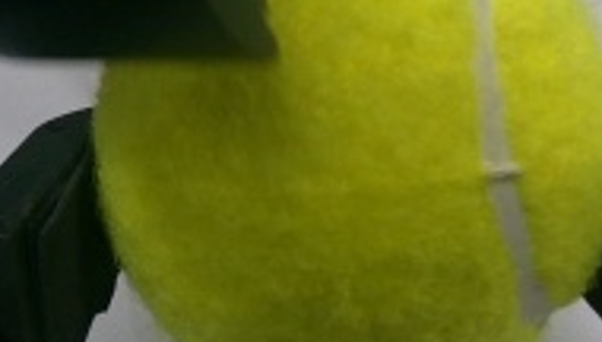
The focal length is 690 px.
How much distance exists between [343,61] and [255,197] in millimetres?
13

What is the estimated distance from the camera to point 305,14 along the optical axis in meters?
0.051

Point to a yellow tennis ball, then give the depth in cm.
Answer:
[359,150], 5.2 cm

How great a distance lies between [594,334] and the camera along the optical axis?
0.155m

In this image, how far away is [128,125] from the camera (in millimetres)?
60

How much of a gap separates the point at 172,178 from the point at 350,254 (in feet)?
0.052

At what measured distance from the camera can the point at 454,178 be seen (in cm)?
5.2

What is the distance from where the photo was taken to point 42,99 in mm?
205

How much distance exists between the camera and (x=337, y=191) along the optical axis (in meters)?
0.053

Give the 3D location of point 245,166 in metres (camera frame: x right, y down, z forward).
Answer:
(-0.004, 0.000, 0.054)

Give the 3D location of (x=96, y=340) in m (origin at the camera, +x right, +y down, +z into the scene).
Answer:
(-0.044, 0.037, 0.150)

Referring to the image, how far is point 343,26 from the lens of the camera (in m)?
0.050

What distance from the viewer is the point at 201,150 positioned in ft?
0.183
